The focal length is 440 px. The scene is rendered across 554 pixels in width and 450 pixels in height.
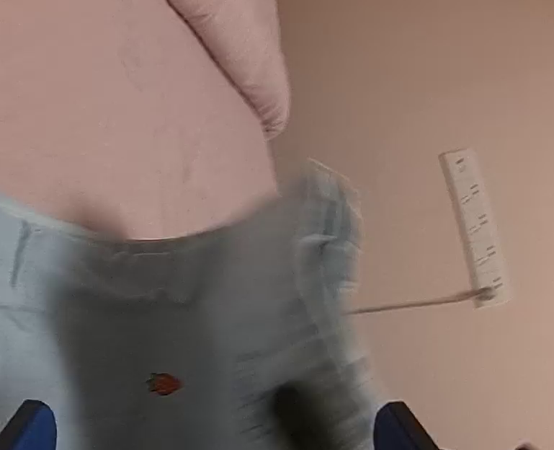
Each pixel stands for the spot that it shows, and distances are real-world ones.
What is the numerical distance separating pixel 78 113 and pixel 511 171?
3.732ft

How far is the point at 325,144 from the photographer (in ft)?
4.120

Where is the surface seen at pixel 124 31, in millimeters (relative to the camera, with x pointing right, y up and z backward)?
(-145, 202, -405)

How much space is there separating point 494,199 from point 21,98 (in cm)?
114.9

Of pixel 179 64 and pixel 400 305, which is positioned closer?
pixel 179 64

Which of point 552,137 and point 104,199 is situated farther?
point 552,137

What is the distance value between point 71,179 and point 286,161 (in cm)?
101.4

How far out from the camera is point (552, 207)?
106.7 cm

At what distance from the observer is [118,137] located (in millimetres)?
358

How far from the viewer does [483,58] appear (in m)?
1.196

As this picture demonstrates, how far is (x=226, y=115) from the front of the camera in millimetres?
649

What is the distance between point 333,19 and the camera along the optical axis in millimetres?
1329

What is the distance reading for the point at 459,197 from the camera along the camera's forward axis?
114.8 centimetres

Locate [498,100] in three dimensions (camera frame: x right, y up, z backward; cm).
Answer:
(65.3, 38.2, -116.2)

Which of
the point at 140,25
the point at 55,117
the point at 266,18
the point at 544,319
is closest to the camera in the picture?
the point at 55,117

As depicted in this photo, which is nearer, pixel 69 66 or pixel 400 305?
pixel 69 66

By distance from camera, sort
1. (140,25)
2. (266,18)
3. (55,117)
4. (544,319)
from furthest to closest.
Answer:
(544,319)
(266,18)
(140,25)
(55,117)

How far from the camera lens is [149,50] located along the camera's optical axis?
0.450m

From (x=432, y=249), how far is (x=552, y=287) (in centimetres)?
36.3

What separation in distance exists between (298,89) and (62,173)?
1.109 metres

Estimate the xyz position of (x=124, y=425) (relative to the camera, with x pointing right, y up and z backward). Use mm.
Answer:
(-85, -112, -222)

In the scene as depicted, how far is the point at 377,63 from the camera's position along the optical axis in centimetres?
127.1

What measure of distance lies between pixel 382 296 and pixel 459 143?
0.482 metres
